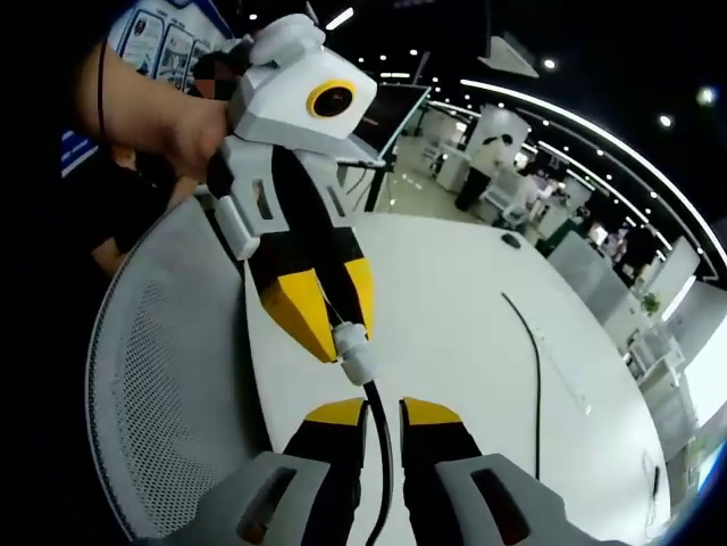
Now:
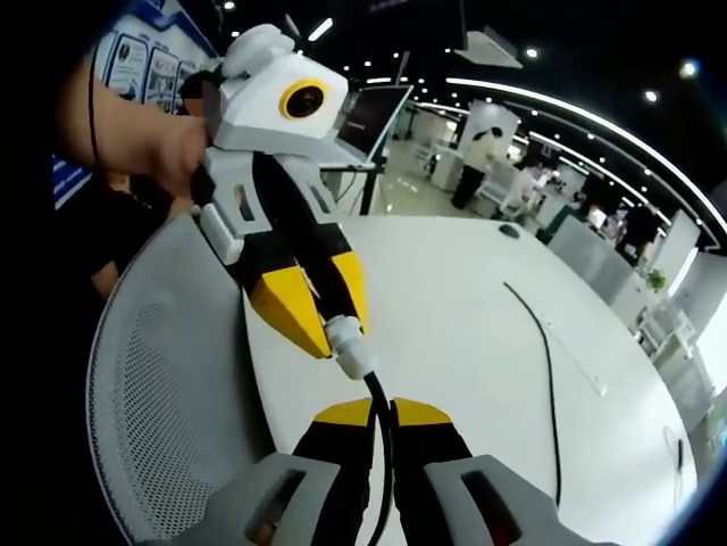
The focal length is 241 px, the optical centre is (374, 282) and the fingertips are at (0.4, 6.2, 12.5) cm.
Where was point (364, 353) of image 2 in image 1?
[368, 361]
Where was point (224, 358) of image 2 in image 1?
[223, 350]
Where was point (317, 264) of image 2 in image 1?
[330, 269]
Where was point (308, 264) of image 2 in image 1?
[321, 268]
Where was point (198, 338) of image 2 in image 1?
[198, 326]
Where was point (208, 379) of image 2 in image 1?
[206, 370]
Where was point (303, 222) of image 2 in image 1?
[320, 225]
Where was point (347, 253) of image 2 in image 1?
[359, 259]
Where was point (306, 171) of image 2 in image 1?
[324, 170]
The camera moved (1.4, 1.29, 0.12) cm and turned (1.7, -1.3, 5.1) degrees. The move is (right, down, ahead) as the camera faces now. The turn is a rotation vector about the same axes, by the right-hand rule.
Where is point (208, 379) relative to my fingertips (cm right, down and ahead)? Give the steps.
In image 1: (206, 370)
Lens distortion: too large to triangulate
Estimated depth ≈ 20.9 cm
Right of the camera ≈ -18.9 cm
Down from the camera ≈ 10.9 cm
From the fingertips = (right, down, depth) - fingertips = (-18.9, 10.9, 20.9) - (0.4, 6.2, 12.5) = (-19.3, 4.7, 8.4) cm
Between the fingers? no
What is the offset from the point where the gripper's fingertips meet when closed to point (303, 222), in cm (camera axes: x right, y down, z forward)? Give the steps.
In image 1: (320, 225)
Lens distortion: too large to triangulate
Estimated depth ≈ 13.2 cm
Right of the camera ≈ -4.1 cm
Down from the camera ≈ -3.5 cm
From the fingertips = (right, down, depth) - fingertips = (-4.1, -3.5, 13.2) - (0.4, 6.2, 12.5) = (-4.5, -9.7, 0.7) cm
Between the fingers? no
